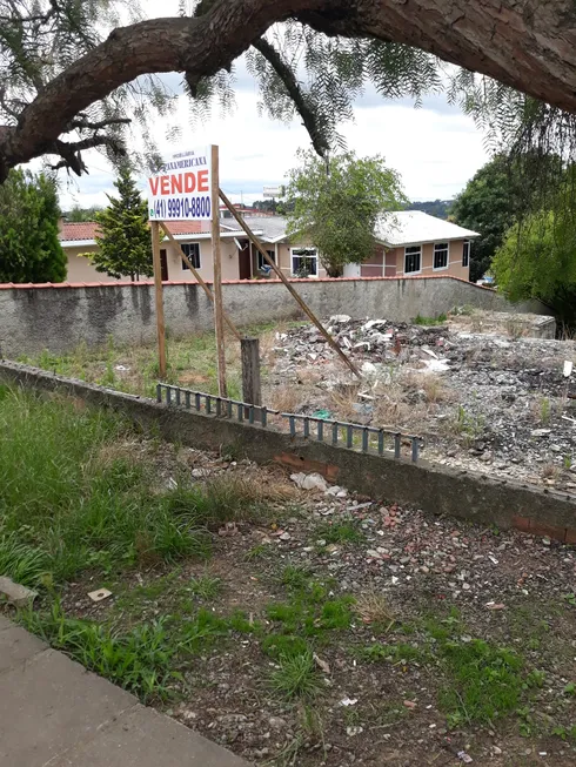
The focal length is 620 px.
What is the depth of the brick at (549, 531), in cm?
351.8
